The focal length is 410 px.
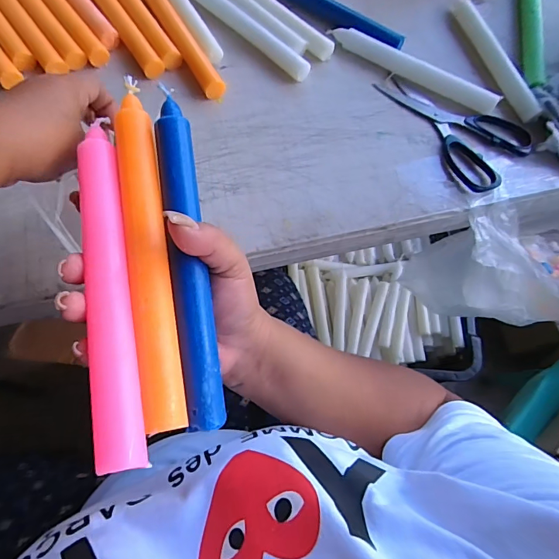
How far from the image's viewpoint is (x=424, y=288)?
0.63 m

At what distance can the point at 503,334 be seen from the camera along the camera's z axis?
1.07 meters

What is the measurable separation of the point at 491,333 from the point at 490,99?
2.608 ft

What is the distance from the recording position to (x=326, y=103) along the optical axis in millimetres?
468

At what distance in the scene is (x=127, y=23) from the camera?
0.47 meters

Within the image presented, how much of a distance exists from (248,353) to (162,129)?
15.3 centimetres

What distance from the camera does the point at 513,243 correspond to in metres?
0.47

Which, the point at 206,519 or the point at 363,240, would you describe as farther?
the point at 363,240

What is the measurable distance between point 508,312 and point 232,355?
445 mm

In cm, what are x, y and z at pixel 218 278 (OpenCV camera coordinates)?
(-3.7, -0.1, 24.7)

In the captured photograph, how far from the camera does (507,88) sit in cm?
47.5

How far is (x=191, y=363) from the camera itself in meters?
0.23

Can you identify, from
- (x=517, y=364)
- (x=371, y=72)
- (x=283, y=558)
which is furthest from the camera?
(x=517, y=364)

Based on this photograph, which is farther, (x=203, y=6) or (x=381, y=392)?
(x=203, y=6)

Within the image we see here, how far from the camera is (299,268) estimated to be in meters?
0.94

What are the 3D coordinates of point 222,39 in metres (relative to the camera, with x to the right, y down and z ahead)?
(-0.069, -0.290, 0.489)

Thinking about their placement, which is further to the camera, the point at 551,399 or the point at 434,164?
the point at 551,399

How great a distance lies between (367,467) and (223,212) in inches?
10.44

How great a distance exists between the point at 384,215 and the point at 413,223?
4.0cm

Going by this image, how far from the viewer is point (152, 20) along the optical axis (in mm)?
471

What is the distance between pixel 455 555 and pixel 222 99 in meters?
0.45

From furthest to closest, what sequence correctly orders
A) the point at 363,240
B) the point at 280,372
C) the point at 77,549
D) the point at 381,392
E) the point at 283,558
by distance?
the point at 363,240 → the point at 381,392 → the point at 280,372 → the point at 77,549 → the point at 283,558

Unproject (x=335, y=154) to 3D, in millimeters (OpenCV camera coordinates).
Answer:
(60, -134, 437)
